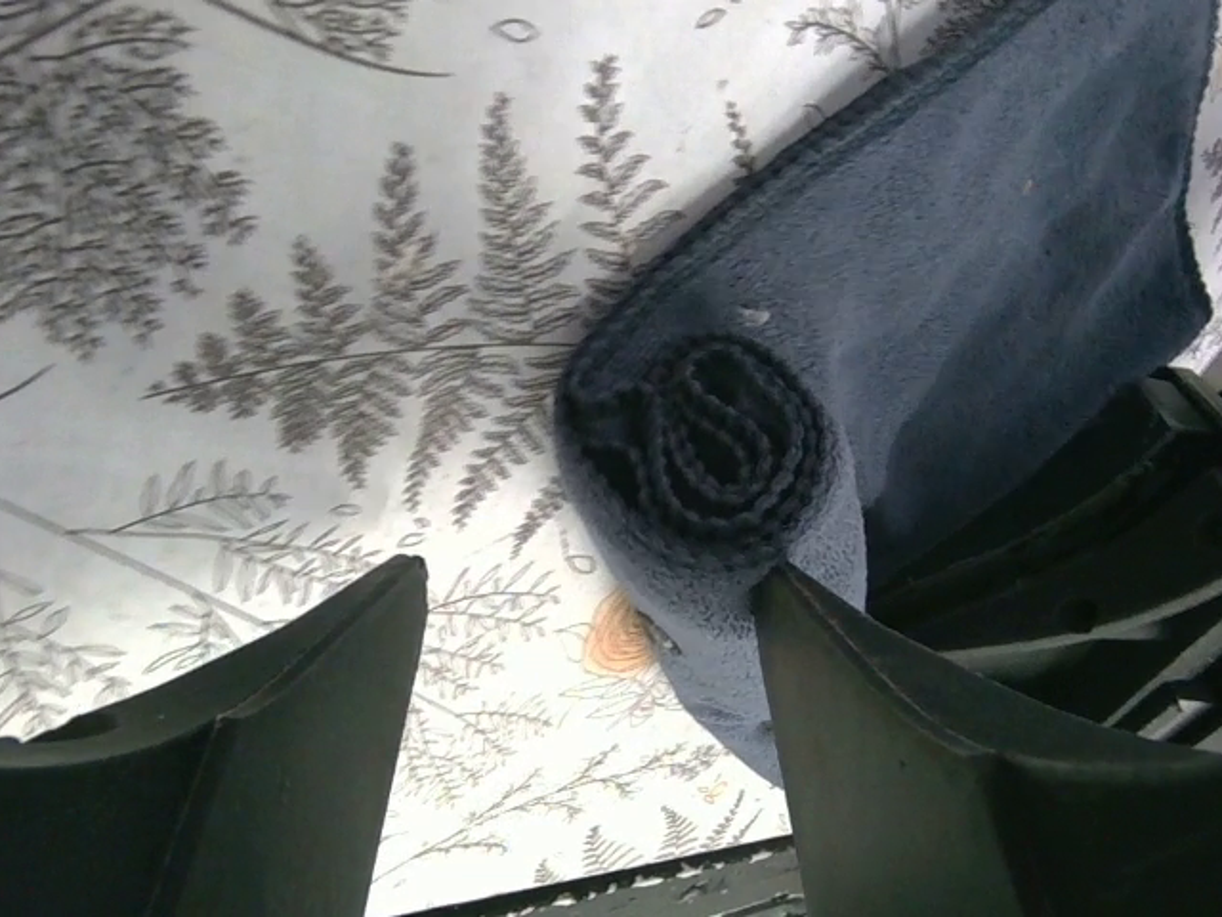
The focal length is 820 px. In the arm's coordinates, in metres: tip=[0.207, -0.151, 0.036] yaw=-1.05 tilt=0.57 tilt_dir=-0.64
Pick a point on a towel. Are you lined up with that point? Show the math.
Towel: pixel (833, 377)
Where the gripper would land: (512, 478)
Offset right in the image ≈ 0.074 m
Offset up in the image ≈ 0.008 m
Image right, in the arm's axes = (cos(yaw), sin(yaw)) = (cos(-1.05), sin(-1.05)) = (0.498, -0.867)
Image up, in the arm's axes = (-sin(yaw), cos(yaw)) = (0.867, 0.498)
Move = offset right * image right + offset up * image up = 0.074 * (0.498, -0.867) + 0.008 * (0.867, 0.498) = (0.044, -0.060) m
Target = tip + move = (0.207, -0.151) + (0.044, -0.060) = (0.251, -0.211) m
Distance to move = sqrt(0.044^2 + (-0.060)^2) = 0.074 m
Lined up (within 0.02 m)? 0.074 >= 0.02, so no
